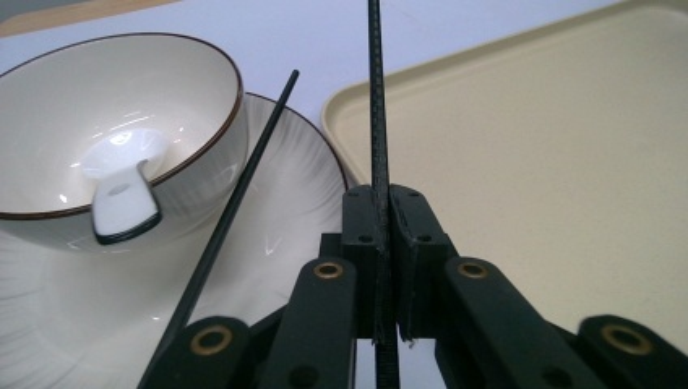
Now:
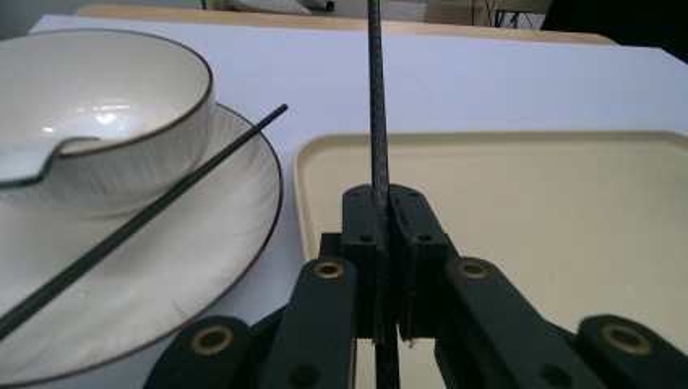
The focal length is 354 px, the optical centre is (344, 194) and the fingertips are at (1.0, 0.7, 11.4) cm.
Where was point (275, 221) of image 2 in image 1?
[345, 187]
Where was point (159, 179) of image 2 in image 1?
[227, 180]
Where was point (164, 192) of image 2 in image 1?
[230, 193]
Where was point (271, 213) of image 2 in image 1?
[336, 180]
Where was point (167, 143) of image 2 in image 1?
[229, 142]
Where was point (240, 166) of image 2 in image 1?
[276, 146]
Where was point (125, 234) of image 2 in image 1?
[216, 247]
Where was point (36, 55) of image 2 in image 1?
[42, 82]
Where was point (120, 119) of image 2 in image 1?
[139, 135]
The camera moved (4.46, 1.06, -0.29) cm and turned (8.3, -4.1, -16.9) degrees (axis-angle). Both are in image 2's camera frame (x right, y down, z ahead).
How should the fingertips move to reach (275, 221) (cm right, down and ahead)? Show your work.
In image 1: (345, 187)
Lens distortion: small
Without the rotation = (345, 187) rotated by (-8.3, 4.1, 16.9) degrees = (365, 242)
Disparity in x = 365 - 275 = 90 px
Pixels from centre = 365 - 344 = 21 px
Depth = (focal length * move right - pixels from centre * move ahead) / disparity = (354 * 4.46 - 21 * (-0.29)) / 90 = (1578.84 - (-6.09)) / 90 = 1584.93 / 90 = 17.6 cm
Right of the camera = (x - centre x) * depth / focal length = (275 - 344) * 17.6 / 354 = -3.4 cm
Down from the camera = (y - centre y) * depth / focal length = (221 - 194) * 17.6 / 354 = 1.3 cm
Offset = (right, down, depth) - fingertips = (-3.4, 1.3, 17.6) - (1.0, 0.7, 11.4) = (-4.4, 0.6, 6.2) cm
If I closed now, would that point be between the fingertips? no
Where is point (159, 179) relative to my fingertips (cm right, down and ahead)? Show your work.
In image 1: (227, 180)
Lens distortion: small
Without the rotation = (227, 180) rotated by (-8.3, 4.1, 16.9) degrees = (256, 201)
Disparity in x = 256 - 159 = 97 px
Pixels from centre = 256 - 344 = -88 px
Depth = (focal length * move right - pixels from centre * move ahead) / disparity = (354 * 4.46 - (-88) * (-0.29)) / 97 = (1578.84 - 25.52) / 97 = 1553.32 / 97 = 16.0 cm
Right of the camera = (x - centre x) * depth / focal length = (159 - 344) * 16.0 / 354 = -8.4 cm
Down from the camera = (y - centre y) * depth / focal length = (179 - 194) * 16.0 / 354 = -0.7 cm
Offset = (right, down, depth) - fingertips = (-8.4, -0.7, 16.0) - (1.0, 0.7, 11.4) = (-9.4, -1.4, 4.6) cm
If I closed now, would that point be between the fingertips? no
